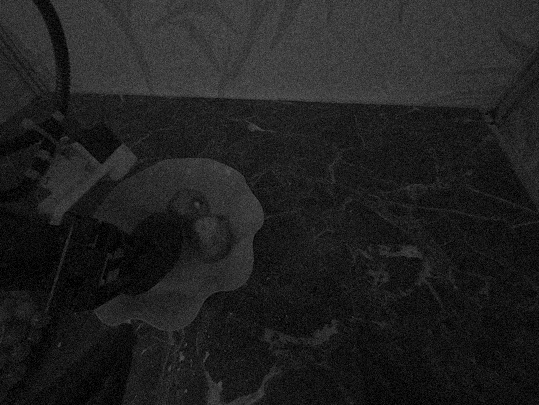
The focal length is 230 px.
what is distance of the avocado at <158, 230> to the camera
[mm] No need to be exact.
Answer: 249
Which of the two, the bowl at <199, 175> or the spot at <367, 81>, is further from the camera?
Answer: spot at <367, 81>
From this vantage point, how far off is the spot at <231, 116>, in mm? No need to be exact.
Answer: 510
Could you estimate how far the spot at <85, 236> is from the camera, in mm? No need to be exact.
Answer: 158
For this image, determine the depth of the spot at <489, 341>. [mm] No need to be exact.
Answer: 268
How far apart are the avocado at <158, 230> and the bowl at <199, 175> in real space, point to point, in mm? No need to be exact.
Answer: 114
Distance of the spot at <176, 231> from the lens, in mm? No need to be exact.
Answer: 264
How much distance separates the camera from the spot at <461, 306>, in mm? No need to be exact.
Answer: 287
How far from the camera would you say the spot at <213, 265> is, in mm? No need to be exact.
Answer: 301
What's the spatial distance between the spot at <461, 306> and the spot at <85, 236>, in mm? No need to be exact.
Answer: 389
